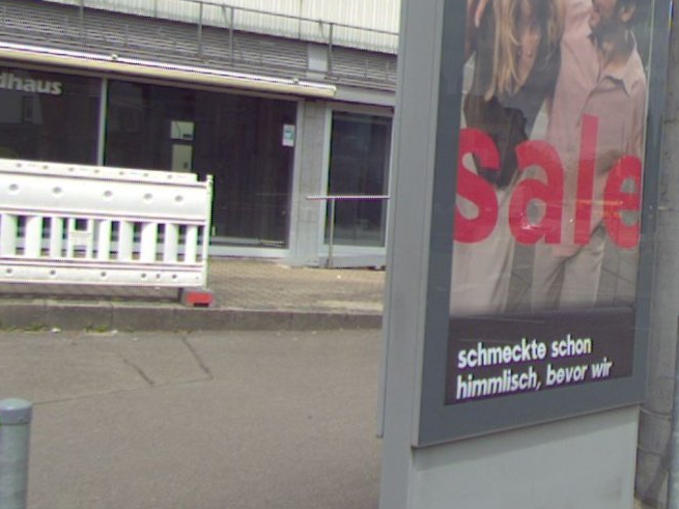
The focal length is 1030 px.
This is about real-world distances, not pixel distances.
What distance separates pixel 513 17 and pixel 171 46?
11459mm

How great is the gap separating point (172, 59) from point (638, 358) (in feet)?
36.0

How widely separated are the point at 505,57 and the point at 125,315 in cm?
613

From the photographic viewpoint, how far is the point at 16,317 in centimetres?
867

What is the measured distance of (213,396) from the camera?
6628 mm

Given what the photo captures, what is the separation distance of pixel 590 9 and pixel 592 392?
3970mm

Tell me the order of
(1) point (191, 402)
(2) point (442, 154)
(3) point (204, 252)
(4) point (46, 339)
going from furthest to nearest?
(3) point (204, 252) → (4) point (46, 339) → (1) point (191, 402) → (2) point (442, 154)

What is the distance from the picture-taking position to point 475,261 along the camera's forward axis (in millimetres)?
3320

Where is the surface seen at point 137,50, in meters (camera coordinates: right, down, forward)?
(-2.60, -2.61, 14.16)

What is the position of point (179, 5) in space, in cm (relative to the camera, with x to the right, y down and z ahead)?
(-208, -321, 1425)

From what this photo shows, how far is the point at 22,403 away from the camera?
20.6ft

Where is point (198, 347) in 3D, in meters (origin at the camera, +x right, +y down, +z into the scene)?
(-1.06, 0.69, 8.27)

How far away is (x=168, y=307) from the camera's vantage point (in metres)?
9.01

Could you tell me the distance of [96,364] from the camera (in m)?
7.42

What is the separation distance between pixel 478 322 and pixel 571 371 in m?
4.73

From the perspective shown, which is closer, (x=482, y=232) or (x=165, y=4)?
(x=482, y=232)

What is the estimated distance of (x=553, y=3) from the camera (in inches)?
136

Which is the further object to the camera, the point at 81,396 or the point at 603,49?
the point at 81,396

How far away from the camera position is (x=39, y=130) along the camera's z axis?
79.9 feet

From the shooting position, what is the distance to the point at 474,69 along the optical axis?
3213 mm

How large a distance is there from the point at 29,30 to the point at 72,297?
5504 mm

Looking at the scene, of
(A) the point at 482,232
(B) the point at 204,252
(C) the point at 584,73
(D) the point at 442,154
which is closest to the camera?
(D) the point at 442,154

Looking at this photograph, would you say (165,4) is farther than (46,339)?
Yes
